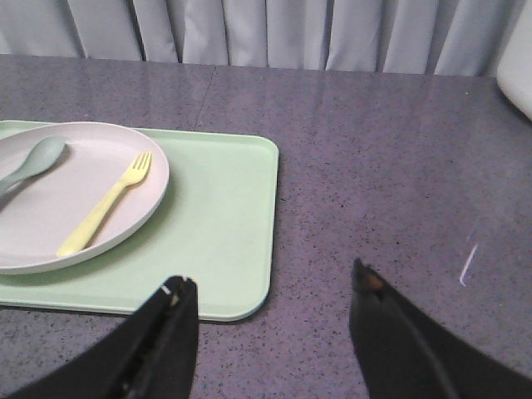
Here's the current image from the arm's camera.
[request] Is less or more of the yellow fork @ (76, 241) found on the photo's right half than on its left half?
[reply] less
[request] If the gripper pulled the yellow fork @ (76, 241) sideways toward itself, which way would the yellow fork @ (76, 241) slide, right or left, from the camera's view?
[reply] right
